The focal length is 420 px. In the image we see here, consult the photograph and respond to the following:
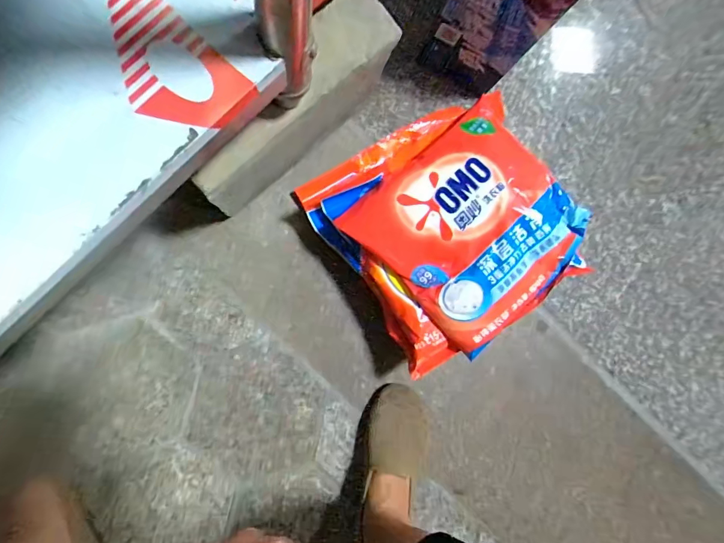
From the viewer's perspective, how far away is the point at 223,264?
1.921ft

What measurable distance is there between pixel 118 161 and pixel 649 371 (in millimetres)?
743

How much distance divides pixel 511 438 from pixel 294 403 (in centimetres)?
32.0

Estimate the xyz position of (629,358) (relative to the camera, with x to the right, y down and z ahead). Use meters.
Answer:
(0.411, 0.134, 0.652)

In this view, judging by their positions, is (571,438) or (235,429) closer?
(235,429)

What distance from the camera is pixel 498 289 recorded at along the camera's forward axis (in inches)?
18.94

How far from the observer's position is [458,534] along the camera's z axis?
23.25 inches

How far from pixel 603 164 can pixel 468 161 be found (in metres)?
0.327

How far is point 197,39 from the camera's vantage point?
0.985 feet

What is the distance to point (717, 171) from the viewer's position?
73.5 cm

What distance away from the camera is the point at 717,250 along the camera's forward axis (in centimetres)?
67.8

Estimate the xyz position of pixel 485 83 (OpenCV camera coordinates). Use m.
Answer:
(0.176, -0.269, 0.607)

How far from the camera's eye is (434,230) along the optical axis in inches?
19.26

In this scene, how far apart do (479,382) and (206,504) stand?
1.314 feet

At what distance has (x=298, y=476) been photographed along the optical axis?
570 mm

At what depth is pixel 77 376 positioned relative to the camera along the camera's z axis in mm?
542

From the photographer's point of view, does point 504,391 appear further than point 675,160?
No

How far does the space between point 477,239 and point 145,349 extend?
448 millimetres

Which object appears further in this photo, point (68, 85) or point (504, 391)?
point (504, 391)

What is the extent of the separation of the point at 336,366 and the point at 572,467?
1.240ft

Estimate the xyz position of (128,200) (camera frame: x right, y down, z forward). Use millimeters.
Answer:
(-156, -47, 285)

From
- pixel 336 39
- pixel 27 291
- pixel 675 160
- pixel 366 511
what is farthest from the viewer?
pixel 675 160

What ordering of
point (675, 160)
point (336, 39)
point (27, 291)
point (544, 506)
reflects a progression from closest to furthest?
point (27, 291), point (336, 39), point (544, 506), point (675, 160)
